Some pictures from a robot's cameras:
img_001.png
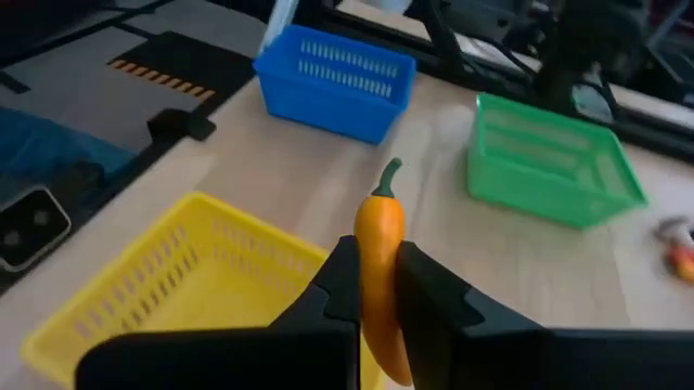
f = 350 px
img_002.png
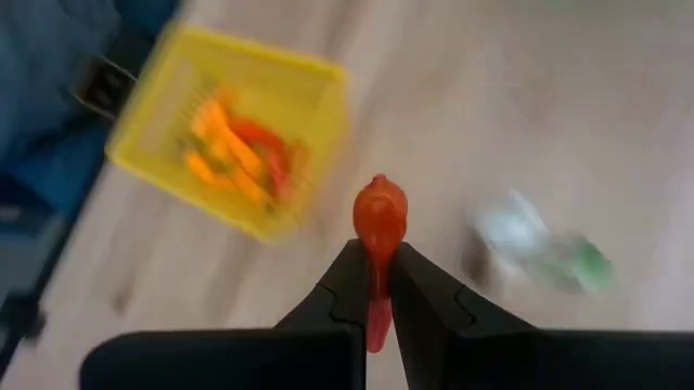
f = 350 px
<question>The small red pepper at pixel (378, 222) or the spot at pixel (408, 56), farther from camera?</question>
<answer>The spot at pixel (408, 56)</answer>
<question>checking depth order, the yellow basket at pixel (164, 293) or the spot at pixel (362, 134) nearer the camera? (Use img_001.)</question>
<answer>The yellow basket at pixel (164, 293)</answer>
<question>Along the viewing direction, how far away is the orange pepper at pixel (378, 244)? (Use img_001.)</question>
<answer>About 102 millimetres</answer>
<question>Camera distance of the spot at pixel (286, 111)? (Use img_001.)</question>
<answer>About 365 millimetres</answer>
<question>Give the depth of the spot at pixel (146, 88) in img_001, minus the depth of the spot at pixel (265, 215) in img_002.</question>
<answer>1430 millimetres</answer>
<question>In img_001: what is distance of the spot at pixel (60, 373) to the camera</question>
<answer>About 145 millimetres</answer>
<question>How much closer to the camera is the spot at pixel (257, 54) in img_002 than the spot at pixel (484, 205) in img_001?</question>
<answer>111 millimetres</answer>
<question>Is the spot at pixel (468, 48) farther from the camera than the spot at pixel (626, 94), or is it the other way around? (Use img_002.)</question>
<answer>The spot at pixel (468, 48)</answer>
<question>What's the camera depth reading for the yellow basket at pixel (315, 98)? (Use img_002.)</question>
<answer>About 252 millimetres</answer>
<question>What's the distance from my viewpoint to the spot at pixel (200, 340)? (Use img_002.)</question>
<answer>About 35 millimetres</answer>
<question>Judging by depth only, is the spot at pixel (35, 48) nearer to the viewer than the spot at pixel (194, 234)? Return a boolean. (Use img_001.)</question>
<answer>False</answer>
